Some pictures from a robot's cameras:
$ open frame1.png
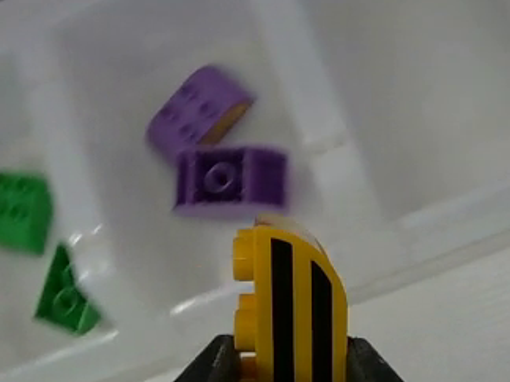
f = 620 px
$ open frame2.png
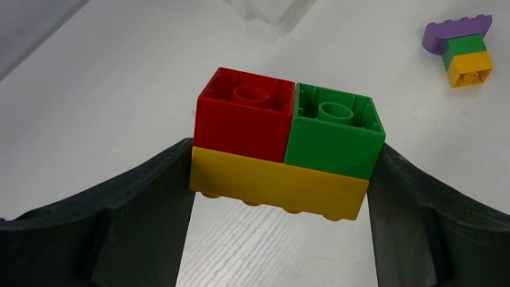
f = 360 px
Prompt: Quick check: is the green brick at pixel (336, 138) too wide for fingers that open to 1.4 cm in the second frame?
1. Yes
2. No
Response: 1

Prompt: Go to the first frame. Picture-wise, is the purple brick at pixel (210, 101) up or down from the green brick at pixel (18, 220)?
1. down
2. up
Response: 2

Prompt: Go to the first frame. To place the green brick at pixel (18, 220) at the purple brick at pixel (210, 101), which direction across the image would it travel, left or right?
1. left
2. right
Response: 2

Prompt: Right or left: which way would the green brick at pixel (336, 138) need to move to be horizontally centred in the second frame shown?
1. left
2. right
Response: 1

